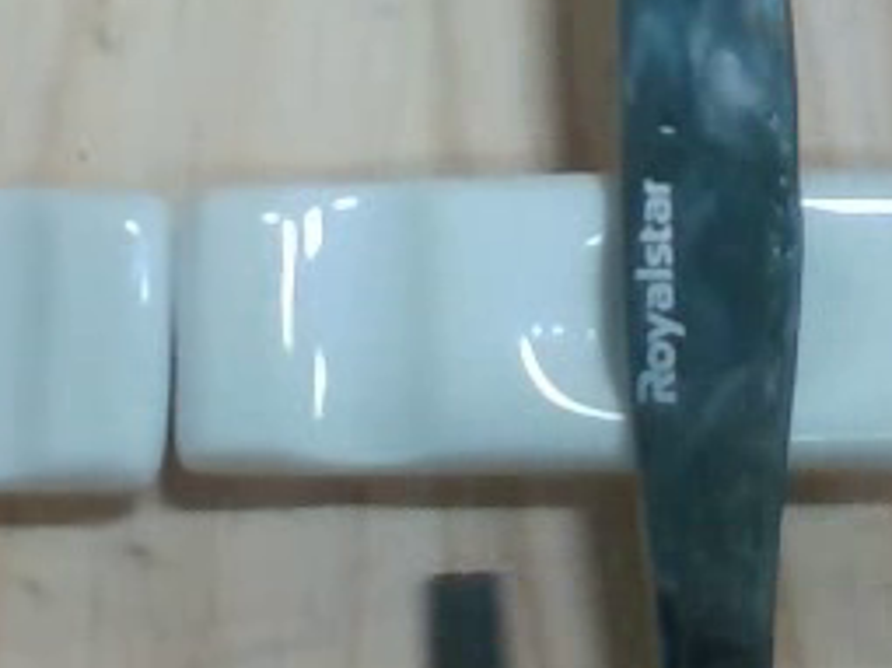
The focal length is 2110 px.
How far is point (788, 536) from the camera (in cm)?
23.1
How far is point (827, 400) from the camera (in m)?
0.22
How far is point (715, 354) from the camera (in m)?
0.22
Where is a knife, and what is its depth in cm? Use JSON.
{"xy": [704, 267], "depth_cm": 22.1}
